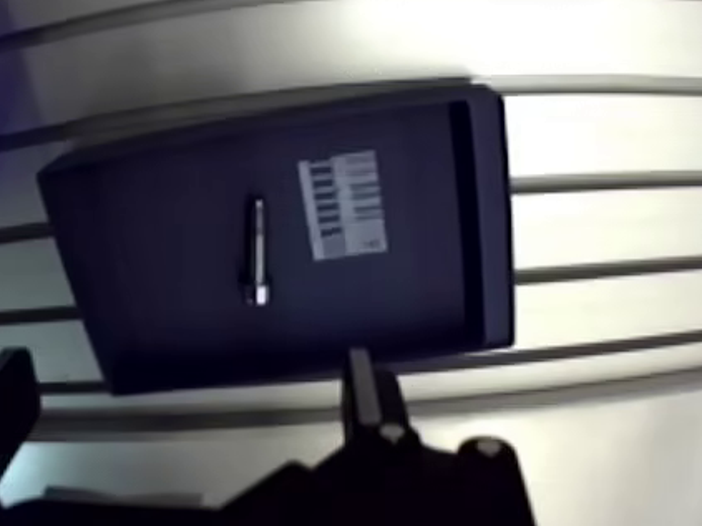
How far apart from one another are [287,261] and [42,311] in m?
0.15

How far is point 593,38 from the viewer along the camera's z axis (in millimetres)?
276

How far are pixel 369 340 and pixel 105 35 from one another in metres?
0.20

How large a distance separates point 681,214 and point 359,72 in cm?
19.0

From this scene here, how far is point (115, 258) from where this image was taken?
1.001 feet

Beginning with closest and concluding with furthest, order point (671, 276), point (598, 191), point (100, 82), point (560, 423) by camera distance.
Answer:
1. point (100, 82)
2. point (598, 191)
3. point (671, 276)
4. point (560, 423)

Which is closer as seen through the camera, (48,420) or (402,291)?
(402,291)

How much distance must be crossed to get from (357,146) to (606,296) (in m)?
0.16

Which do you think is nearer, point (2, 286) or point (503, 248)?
point (503, 248)

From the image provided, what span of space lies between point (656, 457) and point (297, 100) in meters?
0.31

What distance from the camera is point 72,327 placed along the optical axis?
330 mm

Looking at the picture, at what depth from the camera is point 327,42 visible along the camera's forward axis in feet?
0.90

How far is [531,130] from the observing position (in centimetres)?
29.5

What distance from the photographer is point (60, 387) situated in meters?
0.35

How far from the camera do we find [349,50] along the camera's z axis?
277 millimetres

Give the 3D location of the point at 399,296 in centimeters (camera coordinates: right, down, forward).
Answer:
(2.4, 1.7, 31.9)

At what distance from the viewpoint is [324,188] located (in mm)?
295

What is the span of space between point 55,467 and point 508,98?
34.2cm

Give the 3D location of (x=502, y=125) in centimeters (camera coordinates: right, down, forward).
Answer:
(6.5, -5.9, 26.3)

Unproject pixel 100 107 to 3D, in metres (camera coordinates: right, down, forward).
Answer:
(-0.118, -0.076, 0.281)

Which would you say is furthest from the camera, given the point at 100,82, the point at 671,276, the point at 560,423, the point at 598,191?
the point at 560,423

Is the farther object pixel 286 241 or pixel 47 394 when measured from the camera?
pixel 47 394

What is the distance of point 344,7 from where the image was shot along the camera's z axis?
0.881ft
